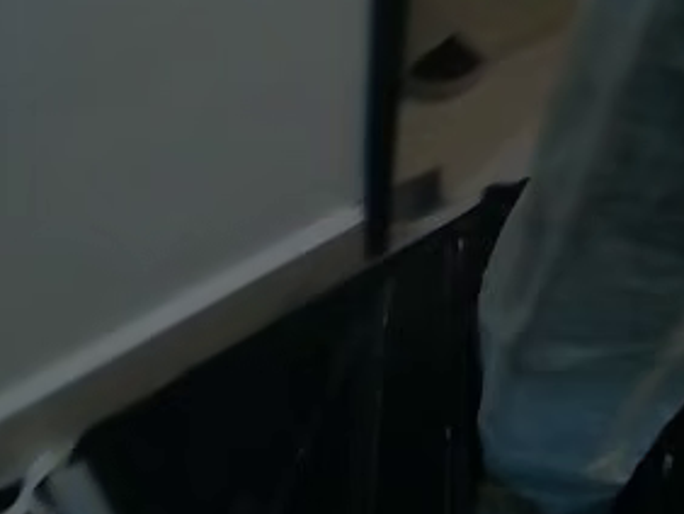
how far away is pixel (231, 42) from the camera in this shot
I need it in cm. Answer in JSON.
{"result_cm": 46.5}
camera to pixel (178, 10) distance pls
I need it in cm. Answer in JSON.
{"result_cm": 43.1}
How far is pixel (437, 440) from where the picture was taken in cm? Answer in JSON.
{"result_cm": 6.8}
What's the depth of pixel (297, 243) in this frame in cm? Answer in JSON.
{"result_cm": 61.9}
Using depth, how far is pixel (297, 243) from pixel (231, 42) in cm? Answer in JSON.
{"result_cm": 18.2}
Does the camera see pixel (103, 301) from a shorter distance than pixel (151, 47)? Answer in JSON.
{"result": false}
